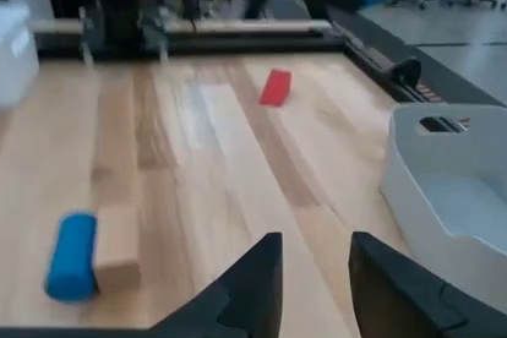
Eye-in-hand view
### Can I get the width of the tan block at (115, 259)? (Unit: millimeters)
From the image, the width of the tan block at (115, 259) is estimated at 29 millimeters.

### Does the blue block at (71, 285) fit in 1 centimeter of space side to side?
No

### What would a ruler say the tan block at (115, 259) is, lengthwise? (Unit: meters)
Tip to tip, the tan block at (115, 259) measures about 0.065 meters.

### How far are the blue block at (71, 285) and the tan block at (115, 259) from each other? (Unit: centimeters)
The actual distance between the blue block at (71, 285) and the tan block at (115, 259) is close to 3.2 centimeters.

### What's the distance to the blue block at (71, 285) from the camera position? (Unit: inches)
In this image, the depth of the blue block at (71, 285) is roughly 10.3 inches.

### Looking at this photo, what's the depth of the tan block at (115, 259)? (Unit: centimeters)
Along the camera's viewing axis, the tan block at (115, 259) is 26.9 centimeters out.

